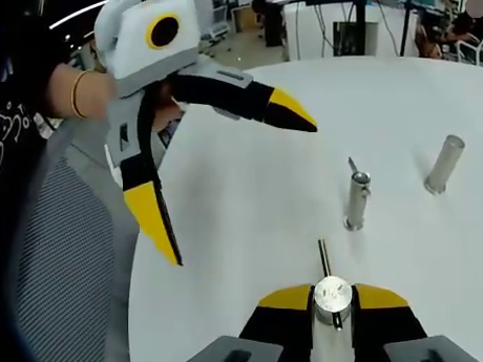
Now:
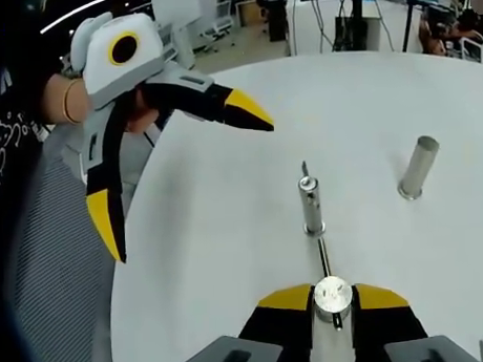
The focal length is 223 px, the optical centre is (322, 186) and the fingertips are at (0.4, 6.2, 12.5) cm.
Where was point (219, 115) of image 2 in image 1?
[259, 114]
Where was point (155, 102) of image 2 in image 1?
[183, 97]
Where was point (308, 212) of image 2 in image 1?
[354, 206]
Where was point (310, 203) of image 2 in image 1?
[364, 196]
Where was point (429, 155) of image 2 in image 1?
[456, 152]
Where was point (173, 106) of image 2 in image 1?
[205, 102]
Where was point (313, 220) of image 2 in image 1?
[356, 214]
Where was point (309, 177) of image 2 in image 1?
[359, 172]
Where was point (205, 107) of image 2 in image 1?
[244, 104]
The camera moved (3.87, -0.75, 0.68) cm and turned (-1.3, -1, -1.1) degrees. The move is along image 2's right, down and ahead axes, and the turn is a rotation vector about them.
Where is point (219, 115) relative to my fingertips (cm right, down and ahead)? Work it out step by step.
In image 1: (259, 114)
Lens distortion: too large to triangulate
Depth by eye ≈ 16.6 cm
Right of the camera ≈ -8.5 cm
Down from the camera ≈ -5.9 cm
From the fingertips = (right, down, depth) - fingertips = (-8.5, -5.9, 16.6) - (0.4, 6.2, 12.5) = (-8.9, -12.1, 4.1) cm
Between the fingers? no
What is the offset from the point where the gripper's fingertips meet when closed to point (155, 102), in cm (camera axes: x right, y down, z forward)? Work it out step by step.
In image 1: (183, 97)
Lens distortion: too large to triangulate
Depth by eye ≈ 15.3 cm
Right of the camera ≈ -15.4 cm
Down from the camera ≈ -7.8 cm
From the fingertips = (right, down, depth) - fingertips = (-15.4, -7.8, 15.3) - (0.4, 6.2, 12.5) = (-15.8, -14.0, 2.8) cm
Between the fingers? no
